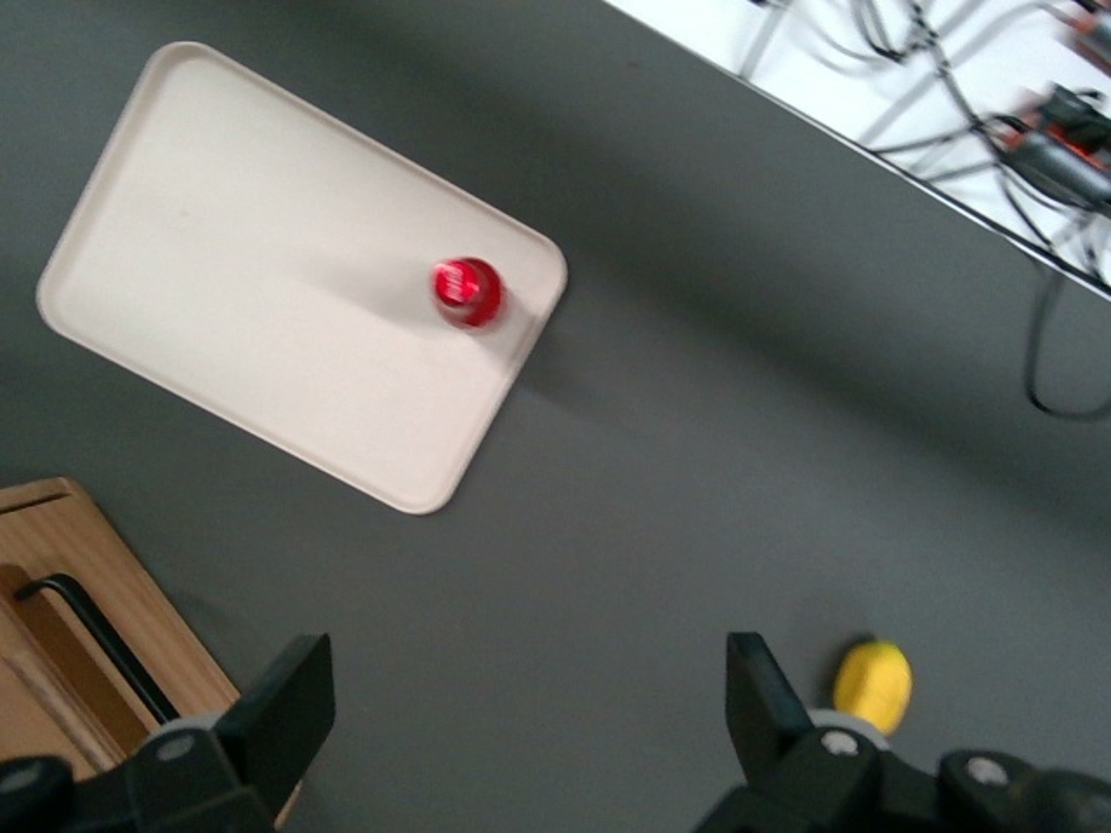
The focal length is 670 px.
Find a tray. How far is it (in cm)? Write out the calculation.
Position in the image: (226, 259)
Edge pixels: (94, 169), (508, 392)
Apparent size = √((508 − 94)² + (392 − 169)²) = 470 px
Real size ≈ 39.2 cm
Distance = focal length × real size ÷ apparent size = 670 × 39.2 ÷ 470 = 55.9 cm
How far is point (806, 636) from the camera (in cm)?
62.8
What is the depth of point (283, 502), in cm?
58.7
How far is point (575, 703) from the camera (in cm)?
61.9
